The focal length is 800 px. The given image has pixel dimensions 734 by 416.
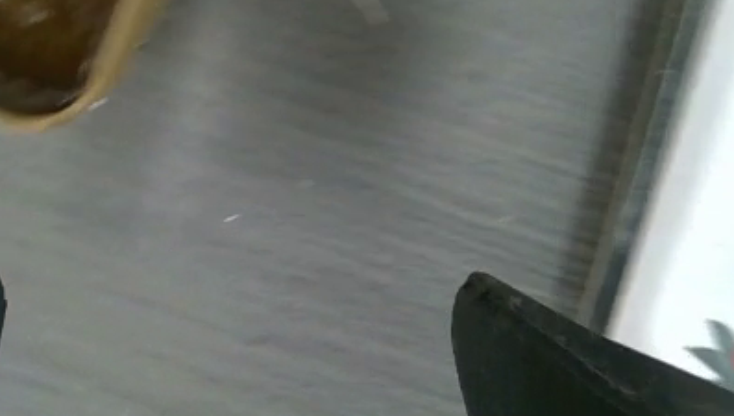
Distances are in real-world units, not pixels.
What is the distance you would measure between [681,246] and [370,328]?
0.09 m

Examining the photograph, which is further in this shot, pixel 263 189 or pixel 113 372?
pixel 113 372

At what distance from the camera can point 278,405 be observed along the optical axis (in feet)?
0.84

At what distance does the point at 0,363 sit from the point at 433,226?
145 mm

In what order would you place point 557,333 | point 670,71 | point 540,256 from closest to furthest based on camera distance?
point 557,333
point 670,71
point 540,256

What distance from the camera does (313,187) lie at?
224 millimetres

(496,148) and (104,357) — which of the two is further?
(104,357)

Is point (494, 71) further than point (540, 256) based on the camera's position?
No

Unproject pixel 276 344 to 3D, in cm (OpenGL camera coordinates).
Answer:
(-2.8, -4.2, -24.6)

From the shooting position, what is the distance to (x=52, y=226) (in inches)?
8.89

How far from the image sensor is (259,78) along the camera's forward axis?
0.686 feet

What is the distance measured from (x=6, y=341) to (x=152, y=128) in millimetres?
91

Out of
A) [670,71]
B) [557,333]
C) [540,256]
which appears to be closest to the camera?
[557,333]

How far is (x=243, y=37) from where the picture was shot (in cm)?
20.4

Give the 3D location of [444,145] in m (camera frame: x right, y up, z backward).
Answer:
(0.020, 0.017, -0.220)

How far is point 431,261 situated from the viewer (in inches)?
9.27

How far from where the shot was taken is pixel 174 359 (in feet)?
0.81

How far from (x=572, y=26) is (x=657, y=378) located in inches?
5.01

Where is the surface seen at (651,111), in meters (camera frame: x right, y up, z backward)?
(0.071, 0.025, -0.218)

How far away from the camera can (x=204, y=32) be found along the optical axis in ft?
0.67

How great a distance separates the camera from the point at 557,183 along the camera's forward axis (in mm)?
226

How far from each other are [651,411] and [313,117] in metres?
0.14

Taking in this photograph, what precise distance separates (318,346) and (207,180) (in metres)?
0.06
